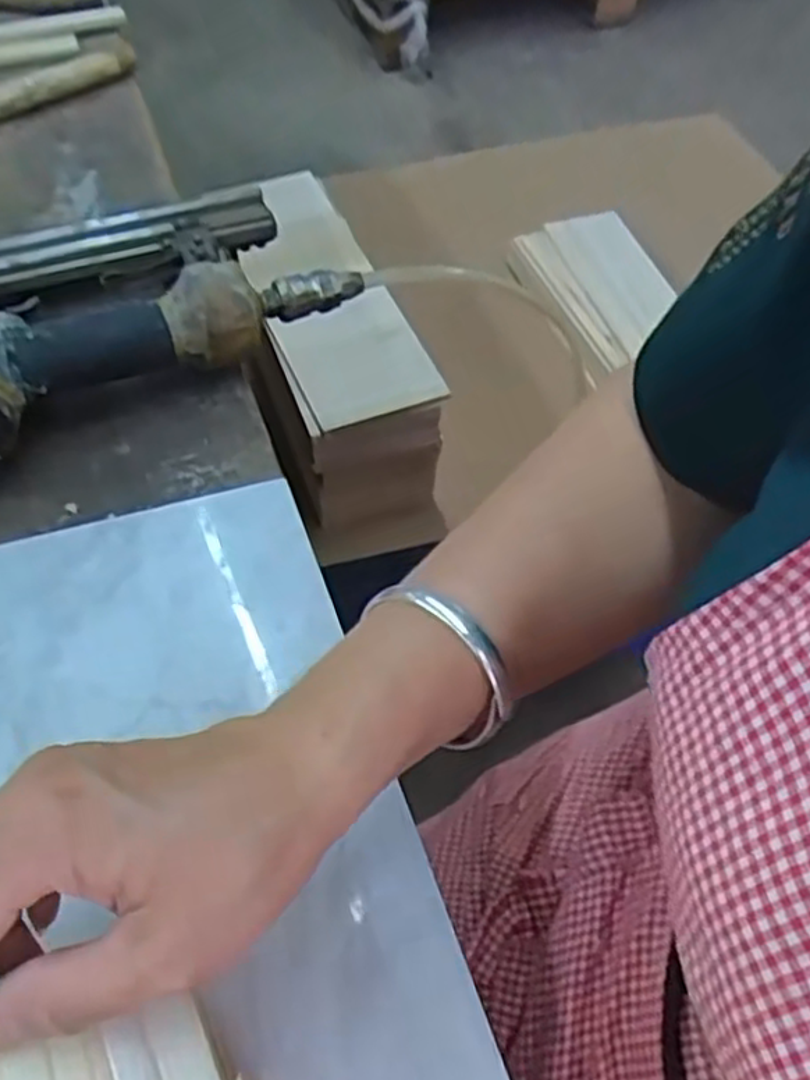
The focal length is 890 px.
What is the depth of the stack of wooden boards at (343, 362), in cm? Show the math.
Edges: (273, 177), (401, 515)
True size ≈ 30.5 cm
Size in the image = √((401 - 273)² + (515 - 177)²) = 361 px
Distance from the camera = focal length × true size / size in the image = 890 × 30.5 / 361 = 75.2 cm
